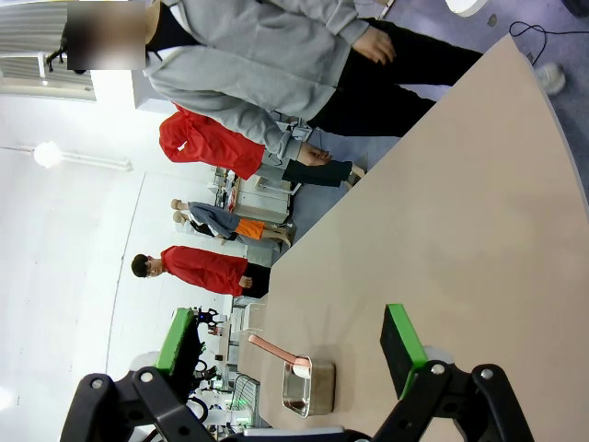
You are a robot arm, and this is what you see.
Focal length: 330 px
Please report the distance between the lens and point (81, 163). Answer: ~4.669 m
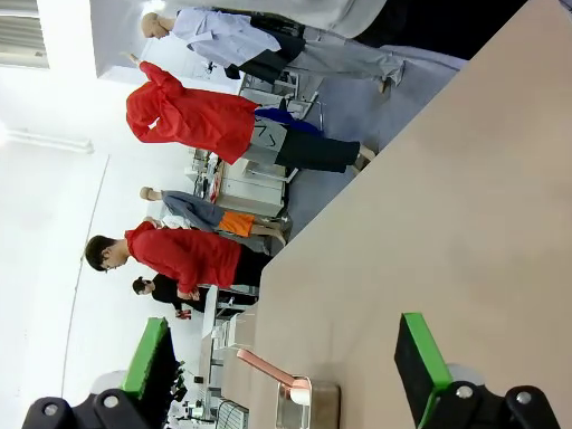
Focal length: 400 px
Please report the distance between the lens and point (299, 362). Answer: ~0.809 m
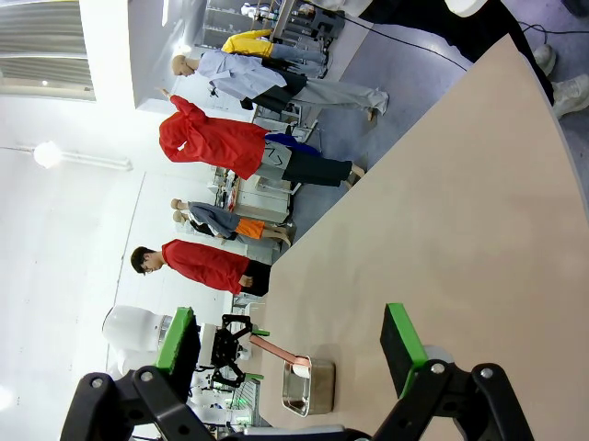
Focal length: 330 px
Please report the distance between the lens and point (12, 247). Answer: ~3.922 m
